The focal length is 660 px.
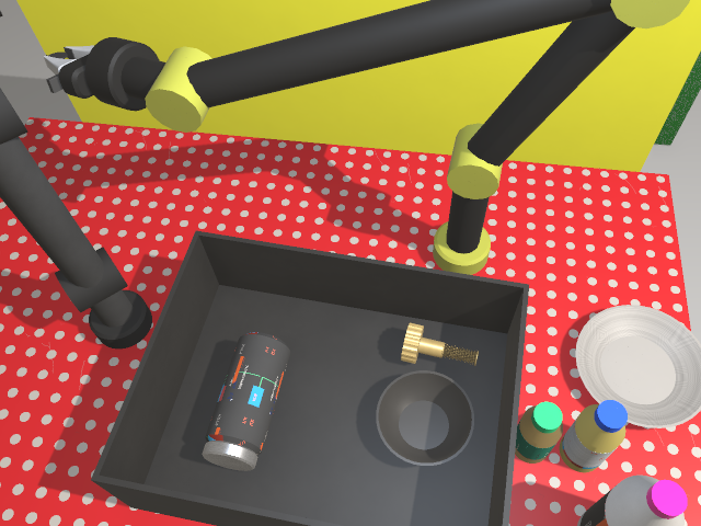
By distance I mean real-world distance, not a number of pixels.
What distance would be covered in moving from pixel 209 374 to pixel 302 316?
137 millimetres

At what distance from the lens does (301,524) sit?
618mm

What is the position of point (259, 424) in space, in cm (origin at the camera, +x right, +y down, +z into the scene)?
(-10.1, 18.0, 73.7)

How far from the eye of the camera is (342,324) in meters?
0.86

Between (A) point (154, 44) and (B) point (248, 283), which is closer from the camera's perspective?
(B) point (248, 283)

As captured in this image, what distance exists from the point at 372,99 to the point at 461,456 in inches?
24.08

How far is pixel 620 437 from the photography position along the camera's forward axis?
0.67 meters

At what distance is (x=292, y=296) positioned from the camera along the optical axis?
88.0cm

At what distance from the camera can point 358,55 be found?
23.40 inches

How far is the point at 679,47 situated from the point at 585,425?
585mm

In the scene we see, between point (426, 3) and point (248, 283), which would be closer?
point (426, 3)

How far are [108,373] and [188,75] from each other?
39.7 cm

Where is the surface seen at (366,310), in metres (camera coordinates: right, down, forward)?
(0.021, 0.063, 0.866)

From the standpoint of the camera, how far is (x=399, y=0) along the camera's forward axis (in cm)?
93.4

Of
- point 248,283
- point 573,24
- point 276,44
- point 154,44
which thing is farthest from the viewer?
point 154,44

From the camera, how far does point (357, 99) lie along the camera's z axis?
1.11 metres

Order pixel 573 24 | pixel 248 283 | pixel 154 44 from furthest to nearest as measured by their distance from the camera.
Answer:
pixel 154 44
pixel 248 283
pixel 573 24

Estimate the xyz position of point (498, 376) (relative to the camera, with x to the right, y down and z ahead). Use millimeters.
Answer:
(184, 140, 808)

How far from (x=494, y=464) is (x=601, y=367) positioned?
188mm

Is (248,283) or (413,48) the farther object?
(248,283)

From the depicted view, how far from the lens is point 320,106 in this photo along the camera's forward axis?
1.14 meters

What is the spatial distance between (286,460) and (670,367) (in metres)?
0.48

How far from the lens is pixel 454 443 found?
29.64 inches
